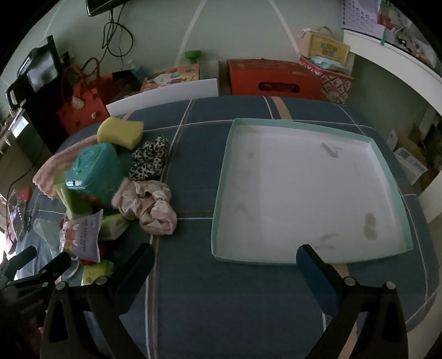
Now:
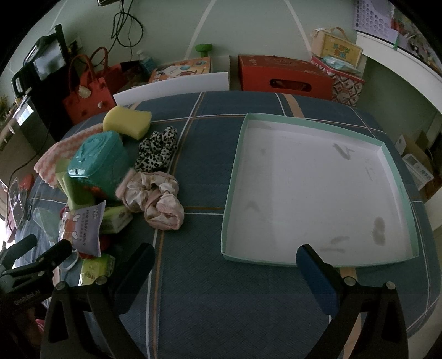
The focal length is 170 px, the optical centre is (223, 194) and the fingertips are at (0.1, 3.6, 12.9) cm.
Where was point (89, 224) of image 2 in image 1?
[88, 231]
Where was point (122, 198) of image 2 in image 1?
[118, 207]
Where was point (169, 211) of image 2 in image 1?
[162, 217]
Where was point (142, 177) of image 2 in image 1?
[136, 186]
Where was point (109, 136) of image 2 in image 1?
[104, 148]
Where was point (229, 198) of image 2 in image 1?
[218, 202]
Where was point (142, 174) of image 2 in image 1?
[136, 183]
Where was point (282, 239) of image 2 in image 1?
[271, 239]
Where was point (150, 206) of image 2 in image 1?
[145, 213]
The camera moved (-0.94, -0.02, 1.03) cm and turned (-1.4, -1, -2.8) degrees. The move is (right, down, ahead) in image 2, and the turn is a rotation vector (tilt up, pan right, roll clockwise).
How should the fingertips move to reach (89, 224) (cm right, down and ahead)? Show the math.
Same point in image 1: (88, 231)
Lens distortion: too large to triangulate
Depth ≈ 13.9 cm
Right of the camera ≈ -14.6 cm
Down from the camera ≈ 3.2 cm
From the fingertips = (right, down, depth) - fingertips = (-14.6, 3.2, 13.9) - (0.1, 3.6, 12.9) = (-14.7, -0.4, 1.0) cm
If I closed now, would that point be between the fingertips? no
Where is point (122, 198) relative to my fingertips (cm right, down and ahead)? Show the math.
Same point in image 1: (118, 207)
Lens distortion: too large to triangulate
Depth ≈ 18.5 cm
Right of the camera ≈ -12.7 cm
Down from the camera ≈ 0.5 cm
From the fingertips = (right, down, depth) - fingertips = (-12.7, 0.5, 18.5) - (0.1, 3.6, 12.9) = (-12.8, -3.1, 5.6) cm
If I closed now, would that point be between the fingertips? no
